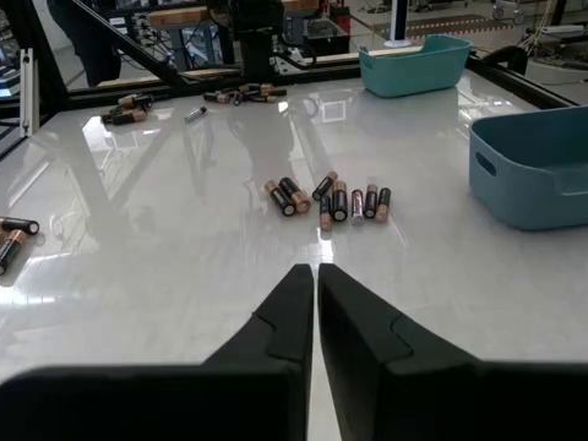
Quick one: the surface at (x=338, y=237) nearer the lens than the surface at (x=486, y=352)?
No
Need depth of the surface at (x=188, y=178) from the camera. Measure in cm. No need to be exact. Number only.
44
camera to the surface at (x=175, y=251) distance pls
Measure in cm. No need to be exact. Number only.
34
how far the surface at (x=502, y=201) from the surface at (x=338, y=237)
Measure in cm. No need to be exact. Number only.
14
